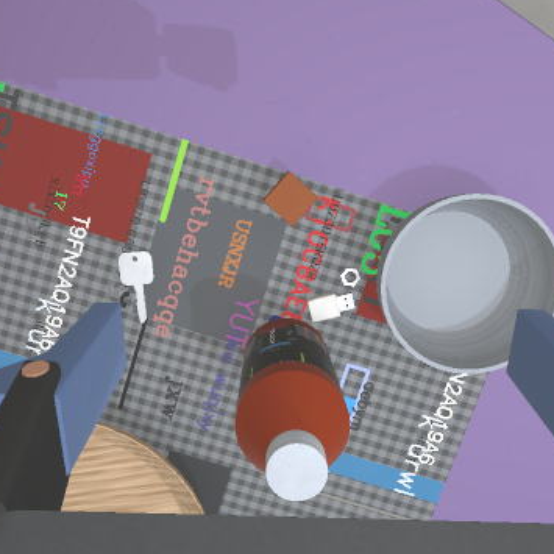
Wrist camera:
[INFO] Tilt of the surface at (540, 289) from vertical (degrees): 9
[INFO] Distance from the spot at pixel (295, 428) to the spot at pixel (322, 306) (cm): 13.2
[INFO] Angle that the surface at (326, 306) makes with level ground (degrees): 1
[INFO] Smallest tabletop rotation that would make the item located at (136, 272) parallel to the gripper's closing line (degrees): 85
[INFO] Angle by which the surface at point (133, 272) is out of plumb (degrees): 90
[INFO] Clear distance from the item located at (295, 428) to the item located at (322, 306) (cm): 0.5
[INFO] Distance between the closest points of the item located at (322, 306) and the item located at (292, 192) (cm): 5.9
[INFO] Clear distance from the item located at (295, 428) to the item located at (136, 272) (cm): 7.9
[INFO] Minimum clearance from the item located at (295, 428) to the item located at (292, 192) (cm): 7.3
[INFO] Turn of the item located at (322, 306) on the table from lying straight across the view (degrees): 14
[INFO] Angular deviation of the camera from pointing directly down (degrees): 12
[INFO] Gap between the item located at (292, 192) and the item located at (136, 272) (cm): 9.5
